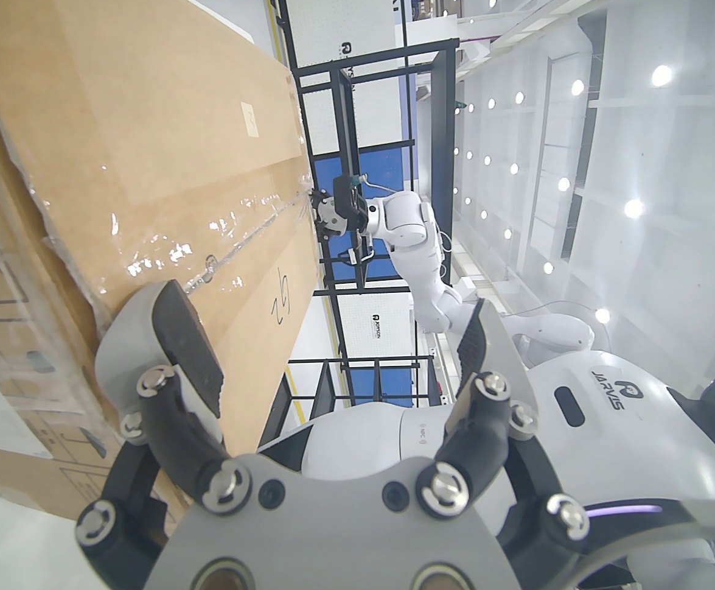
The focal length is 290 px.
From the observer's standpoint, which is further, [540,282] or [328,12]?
[540,282]

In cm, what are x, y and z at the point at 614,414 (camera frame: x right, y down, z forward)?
(33.7, 15.7, 38.6)

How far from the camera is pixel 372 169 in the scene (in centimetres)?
303.4

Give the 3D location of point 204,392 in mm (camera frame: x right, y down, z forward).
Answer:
(-47, 30, 85)

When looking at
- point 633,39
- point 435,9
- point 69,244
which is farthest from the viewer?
point 435,9

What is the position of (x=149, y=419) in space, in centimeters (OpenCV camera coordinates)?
(-5.0, 3.0, 6.5)

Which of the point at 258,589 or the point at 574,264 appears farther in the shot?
the point at 574,264

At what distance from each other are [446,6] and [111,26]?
5.71 meters

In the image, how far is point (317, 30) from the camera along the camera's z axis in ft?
7.94

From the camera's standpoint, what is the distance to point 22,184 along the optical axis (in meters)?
0.06

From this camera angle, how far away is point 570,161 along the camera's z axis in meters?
3.96

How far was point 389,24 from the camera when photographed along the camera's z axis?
2.41 metres

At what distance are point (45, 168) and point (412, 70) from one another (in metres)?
1.37

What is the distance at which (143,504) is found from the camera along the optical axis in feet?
0.22

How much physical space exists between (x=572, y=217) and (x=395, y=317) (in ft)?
9.49

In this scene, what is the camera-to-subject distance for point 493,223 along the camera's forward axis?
550.6 cm

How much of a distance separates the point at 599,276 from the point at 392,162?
308.1 cm

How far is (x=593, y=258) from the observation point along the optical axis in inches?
152.79

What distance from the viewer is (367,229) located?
0.58 meters

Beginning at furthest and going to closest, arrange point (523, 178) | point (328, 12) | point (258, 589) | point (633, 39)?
point (523, 178) → point (633, 39) → point (328, 12) → point (258, 589)

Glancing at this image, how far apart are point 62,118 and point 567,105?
5.34 metres

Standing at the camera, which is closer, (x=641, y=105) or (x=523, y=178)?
(x=641, y=105)

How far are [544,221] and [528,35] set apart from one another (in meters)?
2.58
